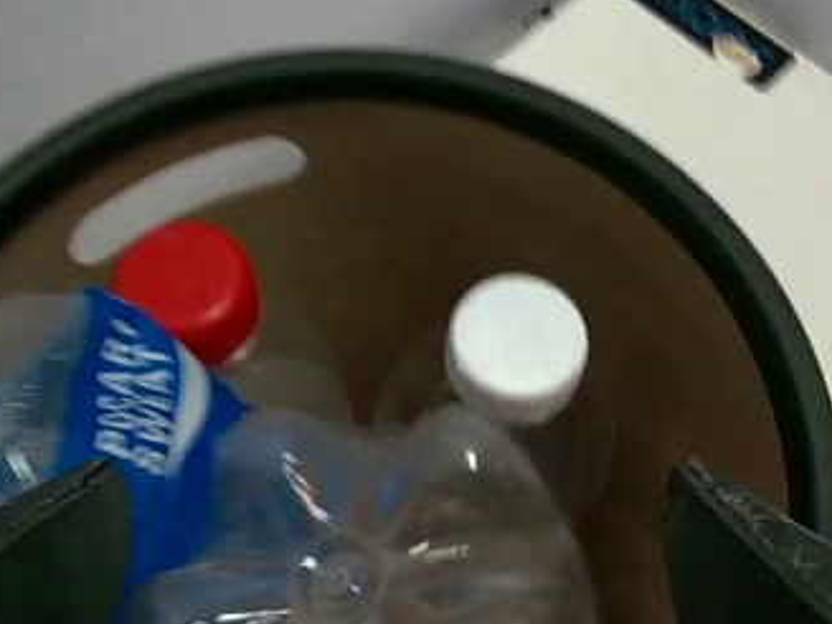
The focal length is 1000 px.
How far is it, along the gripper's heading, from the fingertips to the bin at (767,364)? roughly 2.0 inches
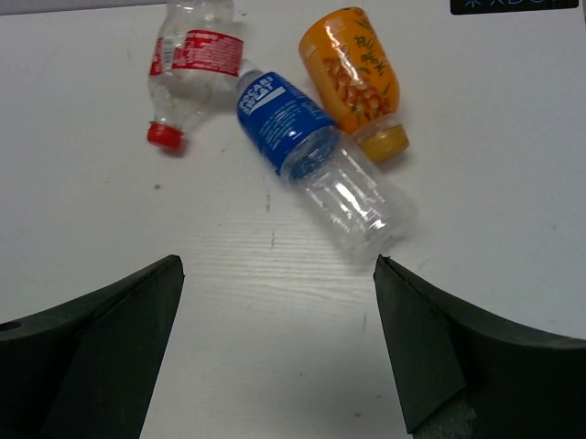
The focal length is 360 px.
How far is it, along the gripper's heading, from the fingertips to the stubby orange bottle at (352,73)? roughly 7.1 inches
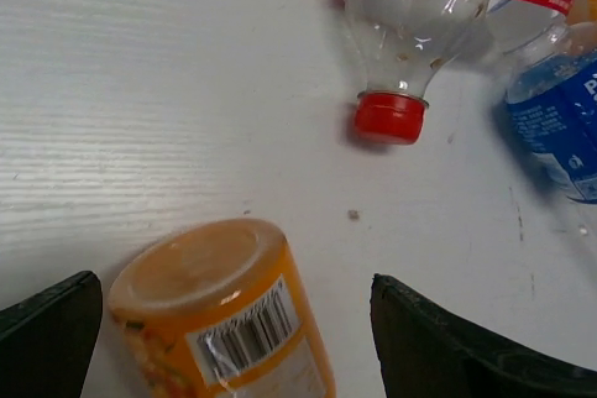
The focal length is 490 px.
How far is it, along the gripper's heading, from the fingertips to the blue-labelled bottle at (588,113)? roughly 4.1 inches
